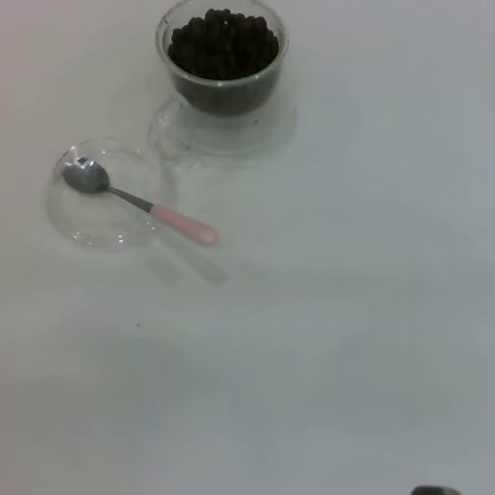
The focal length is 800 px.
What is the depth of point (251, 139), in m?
0.58
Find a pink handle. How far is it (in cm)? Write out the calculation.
Pixel: (185, 225)
Edge pixels: (152, 209), (217, 241)
Span in pixels = sqrt((217 - 152)**2 + (241 - 209)**2) = 72 px
Actual span ~ 5.1 cm
Depth = focal length * actual span / span in pixels = 800 * 5.1 / 72 = 56.7 cm
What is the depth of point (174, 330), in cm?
50.4
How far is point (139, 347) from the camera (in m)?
0.50
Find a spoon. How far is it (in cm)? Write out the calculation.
Pixel: (85, 174)
Edge pixels: (66, 166), (215, 241)
Span in pixels = sqrt((215 - 66)**2 + (241 - 166)**2) = 167 px
Actual span ~ 11.7 cm
Depth = focal length * actual span / span in pixels = 800 * 11.7 / 167 = 56.0 cm
